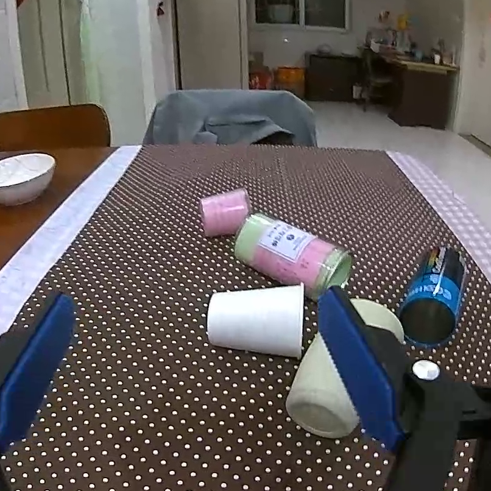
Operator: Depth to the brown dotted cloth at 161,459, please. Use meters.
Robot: 0.24 m
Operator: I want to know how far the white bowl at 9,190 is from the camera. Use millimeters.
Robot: 623 mm
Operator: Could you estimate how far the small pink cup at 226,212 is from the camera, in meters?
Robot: 0.51 m
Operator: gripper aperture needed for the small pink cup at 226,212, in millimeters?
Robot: 67 mm
